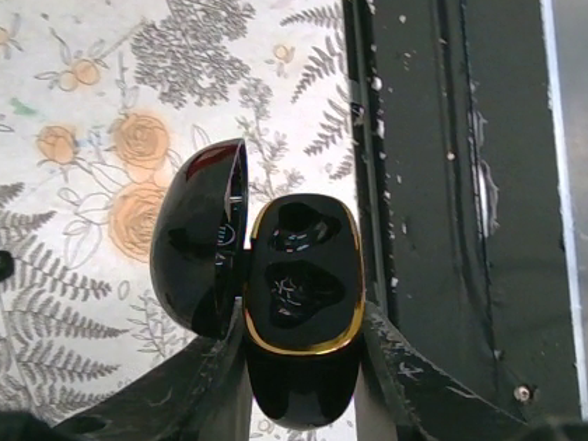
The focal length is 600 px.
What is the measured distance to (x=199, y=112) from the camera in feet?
1.04

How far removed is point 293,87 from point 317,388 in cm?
24.3

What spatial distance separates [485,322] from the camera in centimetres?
35.3

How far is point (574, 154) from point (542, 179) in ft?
0.10

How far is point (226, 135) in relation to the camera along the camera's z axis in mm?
320

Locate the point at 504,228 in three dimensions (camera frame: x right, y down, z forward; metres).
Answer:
(0.128, 0.005, 0.361)

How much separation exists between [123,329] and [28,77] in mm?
130

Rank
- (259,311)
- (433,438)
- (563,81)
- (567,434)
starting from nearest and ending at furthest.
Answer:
1. (567,434)
2. (433,438)
3. (259,311)
4. (563,81)

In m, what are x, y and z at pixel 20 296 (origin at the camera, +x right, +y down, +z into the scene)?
(-0.129, 0.036, 0.286)

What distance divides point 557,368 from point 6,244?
1.048 feet

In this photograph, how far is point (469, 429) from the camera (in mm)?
72

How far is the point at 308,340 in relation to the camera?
108mm

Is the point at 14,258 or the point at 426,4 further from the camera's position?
the point at 426,4

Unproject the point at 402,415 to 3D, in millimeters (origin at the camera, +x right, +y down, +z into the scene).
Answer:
(14, 25, 77)

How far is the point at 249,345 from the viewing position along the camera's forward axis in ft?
0.37

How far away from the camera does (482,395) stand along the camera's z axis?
34.7 cm

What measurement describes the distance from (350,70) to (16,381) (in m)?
0.24

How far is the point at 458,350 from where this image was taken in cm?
34.6

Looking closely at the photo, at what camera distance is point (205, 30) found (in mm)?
322

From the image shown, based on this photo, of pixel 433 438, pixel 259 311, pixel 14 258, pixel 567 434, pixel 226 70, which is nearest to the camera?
pixel 567 434

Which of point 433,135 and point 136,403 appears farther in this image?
point 433,135

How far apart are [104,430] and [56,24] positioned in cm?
27.6

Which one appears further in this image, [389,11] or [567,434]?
[389,11]
